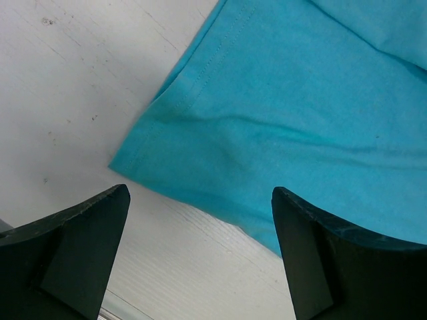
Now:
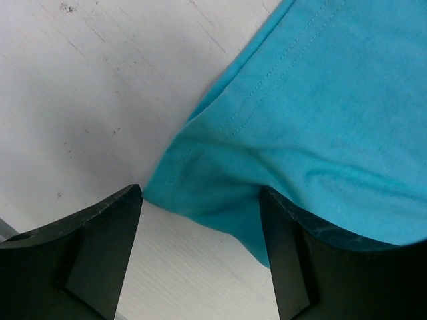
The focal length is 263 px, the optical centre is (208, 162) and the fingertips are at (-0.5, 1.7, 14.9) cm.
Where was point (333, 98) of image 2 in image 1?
[258, 76]
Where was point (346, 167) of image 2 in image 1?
[276, 128]
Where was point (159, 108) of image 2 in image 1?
[129, 96]
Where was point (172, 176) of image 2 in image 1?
[136, 149]
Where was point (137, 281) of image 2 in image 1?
[130, 258]
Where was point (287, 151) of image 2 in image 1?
[229, 119]
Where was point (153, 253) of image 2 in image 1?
[133, 224]
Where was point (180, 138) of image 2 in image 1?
[145, 116]
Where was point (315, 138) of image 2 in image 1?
[250, 107]
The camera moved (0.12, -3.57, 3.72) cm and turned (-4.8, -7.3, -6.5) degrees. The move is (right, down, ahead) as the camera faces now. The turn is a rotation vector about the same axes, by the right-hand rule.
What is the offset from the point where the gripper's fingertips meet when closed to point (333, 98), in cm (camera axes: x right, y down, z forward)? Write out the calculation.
Same point in image 1: (258, 76)
Lens distortion: small
Corrected for the turn = (258, 76) rotated by (4.8, 7.3, 6.5) degrees = (307, 56)
Parallax in y = 56 − 98 = -42 px
Pixels from centre = 56 − 162 = -106 px
Depth = (focal length × move down − pixels from centre × move ahead) ÷ parallax = (263 × (-3.57) − (-106) × 3.72) ÷ (-42) = (-938.91 − (-394.32)) ÷ (-42) = -544.59 ÷ (-42) = 13.0 cm
Right of the camera = (x − centre x) × depth ÷ focal length = (333 − 208) × 13.0 ÷ 263 = 6.2 cm
Down from the camera = (y − centre y) × depth ÷ focal length = (98 − 162) × 13.0 ÷ 263 = -3.2 cm
Offset = (right, down, depth) − fingertips = (6.2, -3.2, 13.0) − (-0.5, 1.7, 14.9) = (6.7, -4.9, -1.9) cm
Would the fingertips close on that exact spot? no
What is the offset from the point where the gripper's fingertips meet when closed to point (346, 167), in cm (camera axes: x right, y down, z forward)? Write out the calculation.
Same point in image 1: (276, 128)
Lens distortion: small
Corrected for the turn = (276, 128) rotated by (4.8, 7.3, 6.5) degrees = (319, 114)
Parallax in y = 114 − 167 = -53 px
Pixels from centre = 114 − 162 = -48 px
Depth = (focal length × move down − pixels from centre × move ahead) ÷ parallax = (263 × (-3.57) − (-48) × 3.72) ÷ (-53) = (-938.91 − (-178.56)) ÷ (-53) = -760.35 ÷ (-53) = 14.3 cm
Right of the camera = (x − centre x) × depth ÷ focal length = (346 − 208) × 14.3 ÷ 263 = 7.5 cm
Down from the camera = (y − centre y) × depth ÷ focal length = (167 − 162) × 14.3 ÷ 263 = 0.3 cm
Offset = (right, down, depth) − fingertips = (7.5, 0.3, 14.3) − (-0.5, 1.7, 14.9) = (8.0, -1.4, -0.6) cm
Would the fingertips close on that exact spot? no
